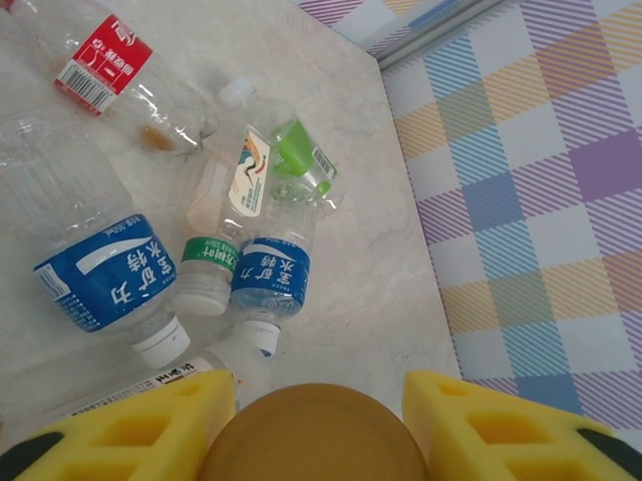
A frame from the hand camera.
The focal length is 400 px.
1. what is distance between the brown cap located at (x=312, y=446) and the surface at (x=239, y=211)
Give it in cm.
24.5 centimetres
2. Looking at this photo, what's the depth of the brown cap located at (x=312, y=446), in cm?
6.9 centimetres
3. Seen from the camera, which is farther off, the surface at (x=138, y=340) or the surface at (x=550, y=70)?
The surface at (x=550, y=70)
4. Between the surface at (x=239, y=211) and the surface at (x=296, y=446), which is further from where the shot was taken?
The surface at (x=239, y=211)
5. Need depth of the surface at (x=40, y=164) from the camera. Give it in cm.
20.5 centimetres
6. How far does the camera sit from the surface at (x=442, y=290), in cm?
75.2 centimetres
